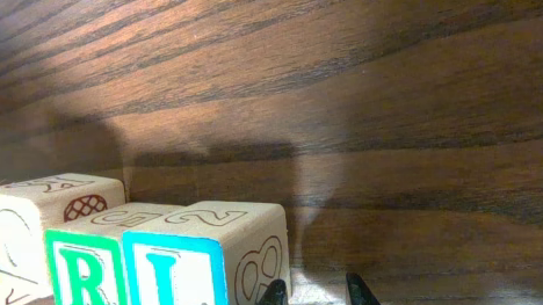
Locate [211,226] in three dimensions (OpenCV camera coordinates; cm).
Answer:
(-1.4, 1.8, 9.0)

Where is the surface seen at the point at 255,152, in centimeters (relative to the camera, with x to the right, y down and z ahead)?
(-0.4, 0.0, 10.8)

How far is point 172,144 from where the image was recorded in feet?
0.400

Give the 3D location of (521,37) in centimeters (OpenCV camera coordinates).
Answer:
(5.1, -2.4, 7.4)

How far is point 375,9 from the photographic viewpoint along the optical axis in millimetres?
87

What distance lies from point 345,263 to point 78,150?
0.105m

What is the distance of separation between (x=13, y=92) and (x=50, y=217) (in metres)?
0.073

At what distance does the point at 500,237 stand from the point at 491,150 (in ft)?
0.065

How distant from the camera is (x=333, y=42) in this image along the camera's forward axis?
3.66 inches

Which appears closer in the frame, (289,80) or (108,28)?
(289,80)

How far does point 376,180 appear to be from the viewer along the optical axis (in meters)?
0.092

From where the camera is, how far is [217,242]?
8.0 centimetres

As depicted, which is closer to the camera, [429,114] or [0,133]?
[429,114]

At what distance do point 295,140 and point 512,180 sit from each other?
0.173 feet

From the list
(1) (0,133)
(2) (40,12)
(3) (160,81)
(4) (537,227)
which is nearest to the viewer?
(4) (537,227)

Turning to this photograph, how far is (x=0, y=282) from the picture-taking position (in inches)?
4.82

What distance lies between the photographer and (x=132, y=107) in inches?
5.03

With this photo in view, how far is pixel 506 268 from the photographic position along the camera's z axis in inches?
3.13

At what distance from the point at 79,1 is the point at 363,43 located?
99mm

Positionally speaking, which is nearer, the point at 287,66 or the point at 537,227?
the point at 537,227

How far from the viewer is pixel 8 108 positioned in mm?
160

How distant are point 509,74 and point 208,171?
0.083 metres

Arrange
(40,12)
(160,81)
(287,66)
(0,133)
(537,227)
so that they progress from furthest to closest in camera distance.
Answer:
(0,133), (40,12), (160,81), (287,66), (537,227)
